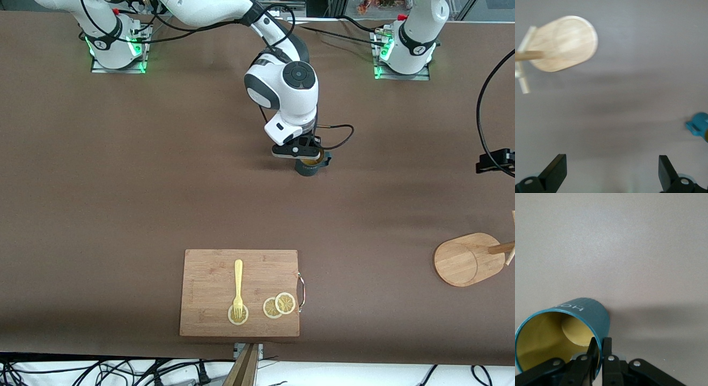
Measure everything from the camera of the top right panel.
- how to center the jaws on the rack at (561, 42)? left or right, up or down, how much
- 17.6 cm left and 20.4 cm up to line up with the rack at (561, 42).
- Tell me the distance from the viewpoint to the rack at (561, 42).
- Approximately 46.9 cm.
